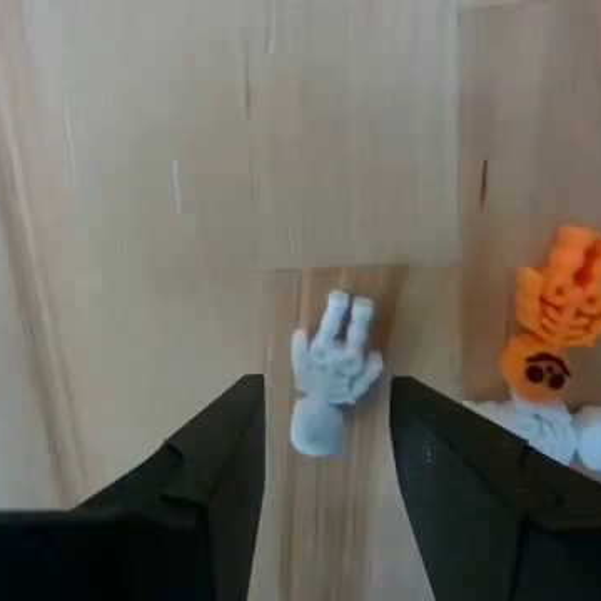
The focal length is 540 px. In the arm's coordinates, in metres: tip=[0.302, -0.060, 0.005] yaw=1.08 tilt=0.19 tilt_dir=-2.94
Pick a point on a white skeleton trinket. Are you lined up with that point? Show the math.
White skeleton trinket: at (329, 376)
Going straight down, the gripper lands at: (331, 390)
Gap right in the picture ≈ -0.001 m
Gap up in the picture ≈ 0.003 m
Picture right, in the arm's axes = (cos(yaw), sin(yaw)) = (cos(1.08), sin(1.08)) = (0.471, 0.882)
Picture up, in the arm's axes = (-sin(yaw), cos(yaw)) = (-0.882, 0.471)
Move = gap right · picture right + gap up · picture up = -0.001 · (0.471, 0.882) + 0.003 · (-0.882, 0.471) = (-0.003, 0.001) m
Target = tip + move = (0.302, -0.060) + (-0.003, 0.001) = (0.299, -0.059) m
Distance to move = √((-0.003)² + 0.001²) = 0.003 m
Lined up (within 0.02 m)? 0.003 < 0.02, so yes
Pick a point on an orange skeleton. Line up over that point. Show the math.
Orange skeleton: at (566, 313)
Going straight down, the gripper lands at: (331, 390)
Gap right in the picture ≈ 0.044 m
Gap up in the picture ≈ 0.019 m
Picture right, in the arm's axes = (cos(yaw), sin(yaw)) = (cos(1.08), sin(1.08)) = (0.471, 0.882)
Picture up, in the arm's axes = (-sin(yaw), cos(yaw)) = (-0.882, 0.471)
Move = gap right · picture right + gap up · picture up = 0.044 · (0.471, 0.882) + 0.019 · (-0.882, 0.471) = (0.004, 0.048) m
Target = tip + move = (0.302, -0.060) + (0.004, 0.048) = (0.306, -0.012) m
Distance to move = √(0.004² + 0.048²) = 0.048 m
Lined up before the move (within 0.02 m)? 0.048 ≥ 0.02, so no
